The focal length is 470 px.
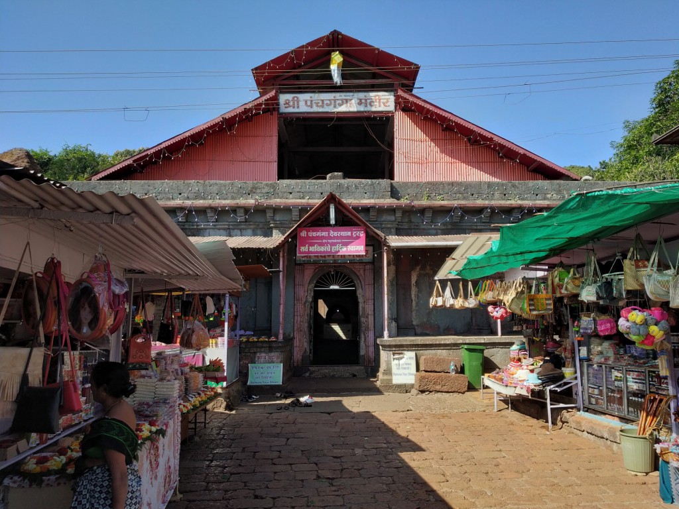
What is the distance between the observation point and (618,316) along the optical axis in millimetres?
7113

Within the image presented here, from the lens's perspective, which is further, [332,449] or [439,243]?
[439,243]

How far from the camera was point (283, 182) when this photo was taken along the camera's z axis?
14102mm

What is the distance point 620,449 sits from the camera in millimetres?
6465

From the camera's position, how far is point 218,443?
7277mm

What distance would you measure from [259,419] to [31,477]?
5.98 meters

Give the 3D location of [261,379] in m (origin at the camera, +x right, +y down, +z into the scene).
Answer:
(-1.92, 3.08, 11.51)

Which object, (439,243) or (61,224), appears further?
(439,243)

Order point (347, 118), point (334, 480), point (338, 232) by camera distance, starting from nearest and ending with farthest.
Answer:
point (334, 480), point (338, 232), point (347, 118)

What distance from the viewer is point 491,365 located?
12.2 metres

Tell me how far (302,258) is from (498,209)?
19.7 feet

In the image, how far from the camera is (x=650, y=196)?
4.46 metres

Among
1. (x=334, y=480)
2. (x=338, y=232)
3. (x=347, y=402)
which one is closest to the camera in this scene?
(x=334, y=480)

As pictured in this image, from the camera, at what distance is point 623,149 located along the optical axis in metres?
28.8

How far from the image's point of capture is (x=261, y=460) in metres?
6.43

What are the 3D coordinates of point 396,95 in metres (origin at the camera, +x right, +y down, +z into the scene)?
(1.90, -5.26, 15.48)

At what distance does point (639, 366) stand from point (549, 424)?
6.86 ft

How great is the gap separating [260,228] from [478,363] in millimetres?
7133

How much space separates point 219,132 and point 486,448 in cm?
1248

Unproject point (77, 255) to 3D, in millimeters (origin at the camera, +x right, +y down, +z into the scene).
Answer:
(-2881, 11, 5133)

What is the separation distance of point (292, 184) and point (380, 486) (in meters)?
10.0

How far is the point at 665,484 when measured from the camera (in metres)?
4.93
